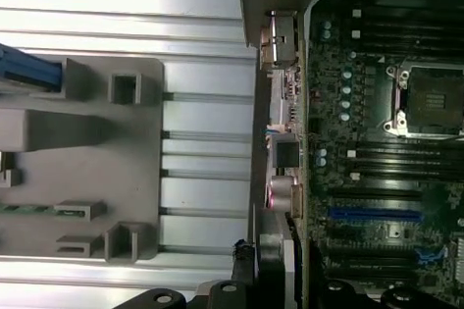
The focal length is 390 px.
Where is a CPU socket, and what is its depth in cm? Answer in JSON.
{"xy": [433, 101], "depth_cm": 38.0}
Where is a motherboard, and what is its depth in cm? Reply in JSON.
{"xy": [441, 122], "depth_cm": 38.1}
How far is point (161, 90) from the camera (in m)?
0.391
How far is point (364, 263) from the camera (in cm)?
38.5
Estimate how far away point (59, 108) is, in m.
0.387
